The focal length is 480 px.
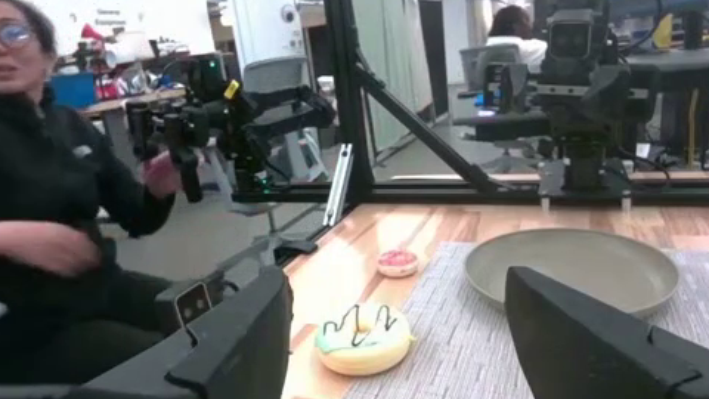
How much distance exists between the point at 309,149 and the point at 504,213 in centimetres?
48.9

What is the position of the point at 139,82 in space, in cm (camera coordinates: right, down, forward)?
(-154.9, -84.6, 344.5)

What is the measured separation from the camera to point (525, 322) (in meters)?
0.10

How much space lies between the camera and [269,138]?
940mm

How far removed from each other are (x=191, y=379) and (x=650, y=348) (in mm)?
63

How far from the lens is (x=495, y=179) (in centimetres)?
77.3

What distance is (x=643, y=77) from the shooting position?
20.06 inches

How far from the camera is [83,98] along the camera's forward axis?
9.494 feet

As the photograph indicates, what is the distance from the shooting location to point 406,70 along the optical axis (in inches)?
169.98

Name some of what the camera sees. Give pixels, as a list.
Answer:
- person (0,172)

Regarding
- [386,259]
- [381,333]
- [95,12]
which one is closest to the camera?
[381,333]

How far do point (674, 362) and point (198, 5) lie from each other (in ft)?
16.98

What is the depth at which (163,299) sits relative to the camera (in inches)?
17.98

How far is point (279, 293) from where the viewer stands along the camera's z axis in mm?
92

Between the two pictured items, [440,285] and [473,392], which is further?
[440,285]

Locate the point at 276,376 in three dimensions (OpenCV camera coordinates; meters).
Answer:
(-0.015, 0.034, 0.091)

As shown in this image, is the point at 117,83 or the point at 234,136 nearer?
the point at 234,136

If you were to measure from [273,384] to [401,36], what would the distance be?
4430 mm
